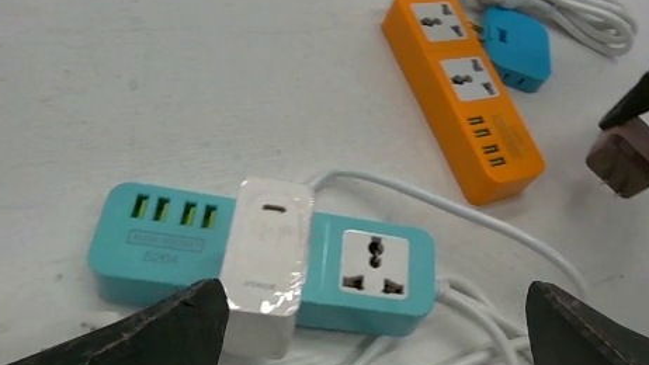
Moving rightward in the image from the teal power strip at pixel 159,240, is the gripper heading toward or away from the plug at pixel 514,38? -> toward
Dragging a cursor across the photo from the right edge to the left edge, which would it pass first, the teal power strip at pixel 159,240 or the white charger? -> the white charger
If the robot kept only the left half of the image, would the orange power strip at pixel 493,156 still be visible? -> no
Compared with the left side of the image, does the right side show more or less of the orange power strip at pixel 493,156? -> more
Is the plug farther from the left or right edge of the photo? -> left
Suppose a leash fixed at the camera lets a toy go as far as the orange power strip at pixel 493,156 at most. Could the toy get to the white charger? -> yes
